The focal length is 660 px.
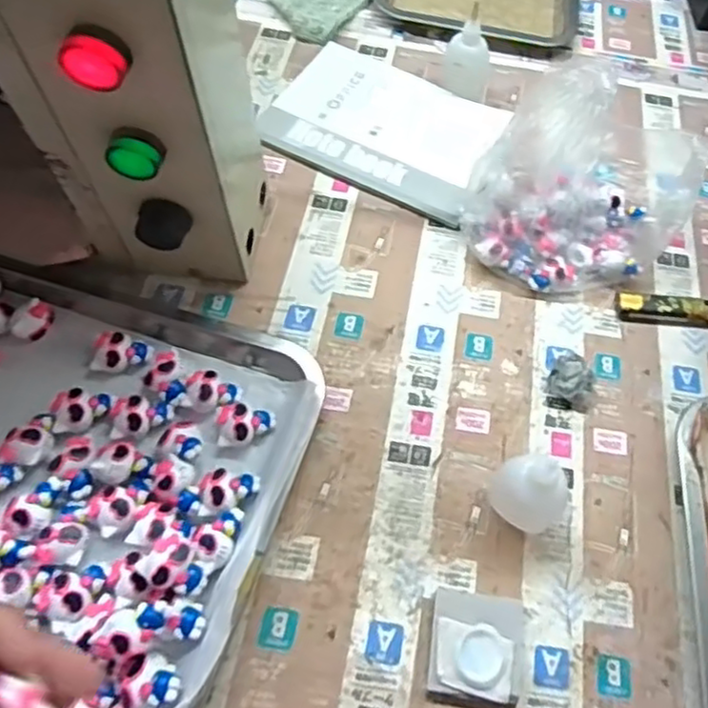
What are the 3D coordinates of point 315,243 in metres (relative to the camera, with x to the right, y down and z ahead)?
(-0.027, -0.087, 0.511)

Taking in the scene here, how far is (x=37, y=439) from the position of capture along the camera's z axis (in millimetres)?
437

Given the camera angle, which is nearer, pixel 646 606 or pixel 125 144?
pixel 125 144

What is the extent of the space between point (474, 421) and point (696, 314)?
193mm

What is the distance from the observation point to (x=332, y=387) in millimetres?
461

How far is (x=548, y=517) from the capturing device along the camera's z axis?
378mm

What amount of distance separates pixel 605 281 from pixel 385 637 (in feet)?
0.928

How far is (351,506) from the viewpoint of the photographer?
0.434 meters

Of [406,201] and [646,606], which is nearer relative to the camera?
[646,606]

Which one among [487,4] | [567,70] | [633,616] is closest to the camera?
[633,616]

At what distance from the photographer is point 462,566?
0.417 m

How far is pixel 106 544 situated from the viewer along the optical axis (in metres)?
0.420

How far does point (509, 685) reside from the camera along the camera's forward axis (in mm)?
383

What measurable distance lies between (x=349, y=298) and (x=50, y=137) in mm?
214

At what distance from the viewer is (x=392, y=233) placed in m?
0.513

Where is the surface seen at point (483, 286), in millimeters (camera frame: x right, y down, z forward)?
(101, -52, 494)

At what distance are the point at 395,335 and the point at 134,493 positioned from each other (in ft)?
0.610

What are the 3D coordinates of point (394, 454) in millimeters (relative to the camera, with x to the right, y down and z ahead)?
(29, 62, 445)

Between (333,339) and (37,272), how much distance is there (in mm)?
211

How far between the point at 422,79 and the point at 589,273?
0.251 meters

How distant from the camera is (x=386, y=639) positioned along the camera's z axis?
40.2 cm

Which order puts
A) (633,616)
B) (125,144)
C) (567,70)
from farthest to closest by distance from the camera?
1. (567,70)
2. (633,616)
3. (125,144)
